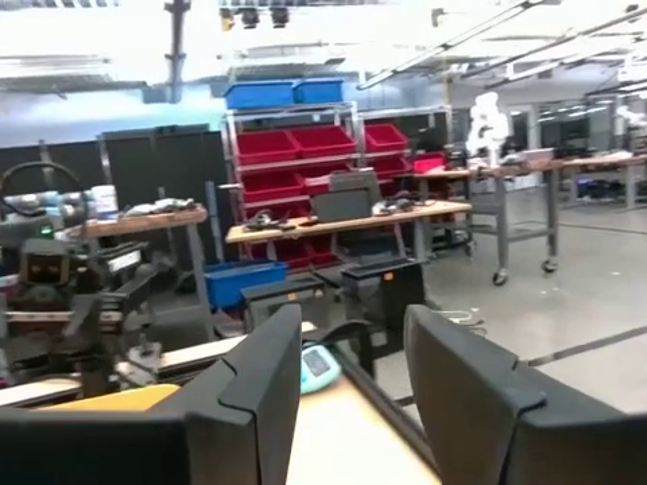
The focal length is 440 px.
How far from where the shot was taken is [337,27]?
5010 millimetres

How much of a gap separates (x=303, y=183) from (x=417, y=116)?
7.687 feet

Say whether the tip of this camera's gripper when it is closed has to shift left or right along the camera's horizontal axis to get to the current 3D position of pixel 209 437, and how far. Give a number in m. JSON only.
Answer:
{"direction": "left", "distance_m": 0.019}

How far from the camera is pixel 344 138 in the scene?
4.122 meters

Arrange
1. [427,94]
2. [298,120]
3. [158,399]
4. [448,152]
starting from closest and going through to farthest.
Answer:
[158,399], [298,120], [448,152], [427,94]

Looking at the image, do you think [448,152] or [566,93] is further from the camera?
[566,93]

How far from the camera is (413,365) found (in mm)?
97

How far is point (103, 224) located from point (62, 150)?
2.181 m

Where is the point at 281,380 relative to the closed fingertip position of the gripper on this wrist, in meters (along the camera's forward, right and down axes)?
(-0.038, -0.015, 0.004)

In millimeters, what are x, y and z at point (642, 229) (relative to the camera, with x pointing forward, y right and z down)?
(5110, 3708, -149)

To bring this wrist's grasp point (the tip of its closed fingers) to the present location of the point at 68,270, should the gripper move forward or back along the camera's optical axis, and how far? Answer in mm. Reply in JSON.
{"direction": "forward", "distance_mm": 406}

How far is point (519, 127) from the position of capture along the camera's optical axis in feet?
18.997

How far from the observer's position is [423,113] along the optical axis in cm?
539.2

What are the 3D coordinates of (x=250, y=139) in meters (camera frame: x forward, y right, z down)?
(3.807, -0.644, -0.902)

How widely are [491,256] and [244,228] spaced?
2785 millimetres

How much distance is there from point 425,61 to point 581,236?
9.266ft

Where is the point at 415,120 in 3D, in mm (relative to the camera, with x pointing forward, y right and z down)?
(5392, 1133, -1500)

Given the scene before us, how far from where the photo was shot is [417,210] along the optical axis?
3423 millimetres

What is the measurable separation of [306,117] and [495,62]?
2.969 metres

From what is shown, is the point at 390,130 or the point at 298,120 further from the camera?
the point at 390,130

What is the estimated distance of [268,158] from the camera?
150.97 inches

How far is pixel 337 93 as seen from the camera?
409.5cm

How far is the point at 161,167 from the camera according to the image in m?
4.264

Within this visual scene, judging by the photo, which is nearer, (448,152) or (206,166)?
(206,166)

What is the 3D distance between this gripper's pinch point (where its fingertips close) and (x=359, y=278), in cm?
262.6

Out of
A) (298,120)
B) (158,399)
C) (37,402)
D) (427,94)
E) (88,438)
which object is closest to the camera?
(88,438)

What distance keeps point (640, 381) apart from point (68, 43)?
510.4 cm
